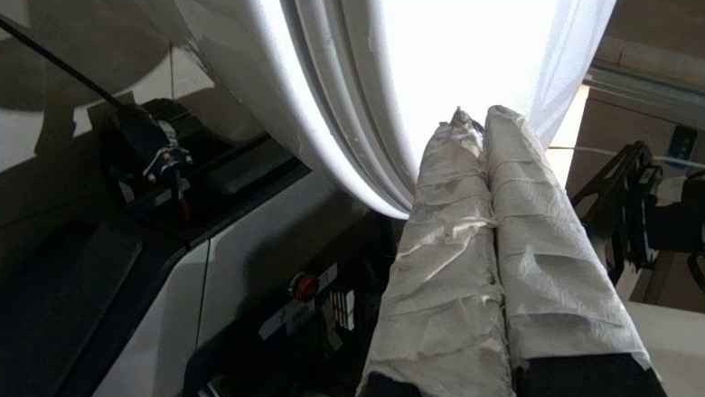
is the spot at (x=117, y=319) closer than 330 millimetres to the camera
No
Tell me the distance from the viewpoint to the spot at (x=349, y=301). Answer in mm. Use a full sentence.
In this image, the depth of the spot at (x=349, y=301) is roughly 711 millimetres.
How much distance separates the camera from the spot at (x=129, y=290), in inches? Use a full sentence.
The z-distance from the camera to the spot at (x=129, y=290) is 17.1 inches.
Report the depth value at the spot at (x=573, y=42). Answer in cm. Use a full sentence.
The spot at (x=573, y=42) has a depth from the camera of 32.9 centimetres.
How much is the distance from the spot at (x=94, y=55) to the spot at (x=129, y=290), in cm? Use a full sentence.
Measured point to point, the spot at (x=94, y=55) and the spot at (x=129, y=290) are 26.2 centimetres apart.
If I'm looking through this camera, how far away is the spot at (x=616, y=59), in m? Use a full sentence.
Seen from the camera, the spot at (x=616, y=59) lies at a depth of 1.133 metres.
